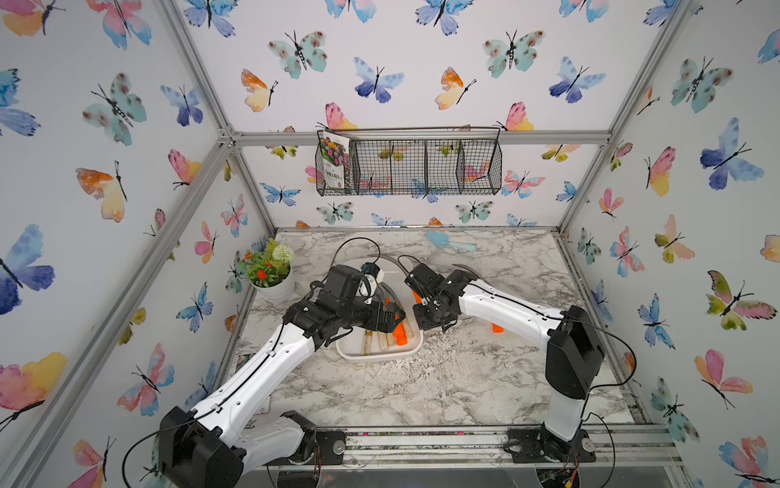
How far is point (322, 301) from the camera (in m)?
0.59
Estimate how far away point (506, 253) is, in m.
1.16
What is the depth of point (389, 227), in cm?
128.0
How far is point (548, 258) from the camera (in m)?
1.14
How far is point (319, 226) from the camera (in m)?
1.27
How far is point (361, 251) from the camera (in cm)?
116.6
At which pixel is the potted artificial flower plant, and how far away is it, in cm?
(269, 273), 91.6 cm
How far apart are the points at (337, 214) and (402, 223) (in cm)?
26.7
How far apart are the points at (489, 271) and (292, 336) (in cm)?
77.7
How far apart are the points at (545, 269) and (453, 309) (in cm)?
64.9
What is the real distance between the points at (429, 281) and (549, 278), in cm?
61.7
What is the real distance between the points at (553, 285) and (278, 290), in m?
0.92
